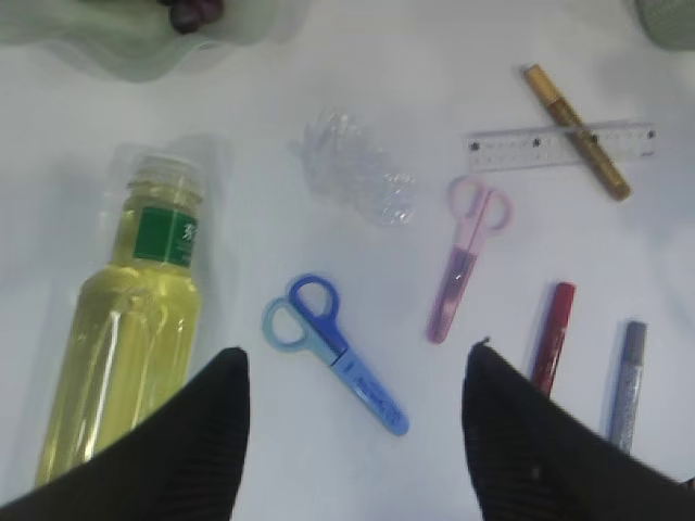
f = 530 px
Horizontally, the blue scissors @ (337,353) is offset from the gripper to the left.
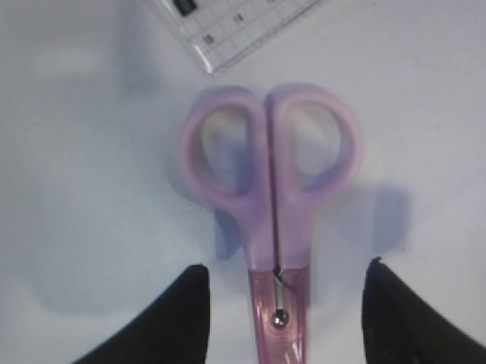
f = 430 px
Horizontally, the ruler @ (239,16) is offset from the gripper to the left.
